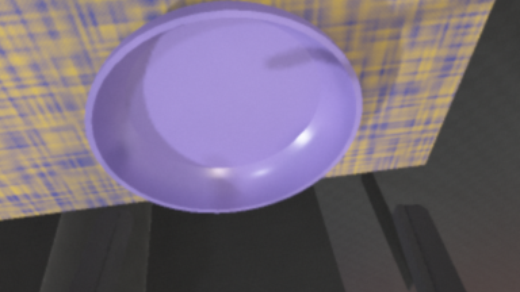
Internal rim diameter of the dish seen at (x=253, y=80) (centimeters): 10cm
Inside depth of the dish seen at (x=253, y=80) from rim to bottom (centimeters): 2cm
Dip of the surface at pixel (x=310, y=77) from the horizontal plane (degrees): 0°
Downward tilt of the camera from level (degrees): 42°
